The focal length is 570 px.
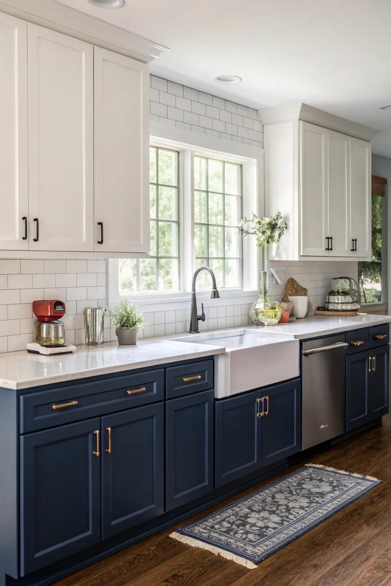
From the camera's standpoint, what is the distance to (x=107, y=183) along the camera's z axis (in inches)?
119

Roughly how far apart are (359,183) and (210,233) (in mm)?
1711

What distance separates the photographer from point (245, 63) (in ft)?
11.7

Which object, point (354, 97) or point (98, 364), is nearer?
point (98, 364)

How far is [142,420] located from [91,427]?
314 millimetres

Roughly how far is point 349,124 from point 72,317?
317 centimetres

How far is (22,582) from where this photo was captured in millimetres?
2359

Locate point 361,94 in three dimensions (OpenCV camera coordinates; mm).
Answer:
(1251, -1499, 4273)

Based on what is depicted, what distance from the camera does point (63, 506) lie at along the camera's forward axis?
2406mm

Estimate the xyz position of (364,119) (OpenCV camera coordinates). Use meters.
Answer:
(1.49, -1.53, 4.99)

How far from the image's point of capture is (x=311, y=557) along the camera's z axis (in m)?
2.70

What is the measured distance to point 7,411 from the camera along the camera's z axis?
2281mm

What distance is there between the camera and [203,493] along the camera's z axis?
3.11m

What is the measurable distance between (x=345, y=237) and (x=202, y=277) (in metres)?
1.55

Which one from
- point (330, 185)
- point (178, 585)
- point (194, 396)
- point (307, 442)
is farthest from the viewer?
point (330, 185)

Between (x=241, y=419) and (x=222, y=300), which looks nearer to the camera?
(x=241, y=419)

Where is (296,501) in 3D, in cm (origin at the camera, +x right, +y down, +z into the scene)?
(59, 122, 331)

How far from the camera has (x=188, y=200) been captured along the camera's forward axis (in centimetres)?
410

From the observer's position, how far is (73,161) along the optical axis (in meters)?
2.83

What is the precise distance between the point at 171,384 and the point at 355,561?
3.97 feet

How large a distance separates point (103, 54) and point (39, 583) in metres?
2.55

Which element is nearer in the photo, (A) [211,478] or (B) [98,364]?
(B) [98,364]

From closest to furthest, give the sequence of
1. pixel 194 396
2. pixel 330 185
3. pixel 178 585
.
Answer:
pixel 178 585 < pixel 194 396 < pixel 330 185
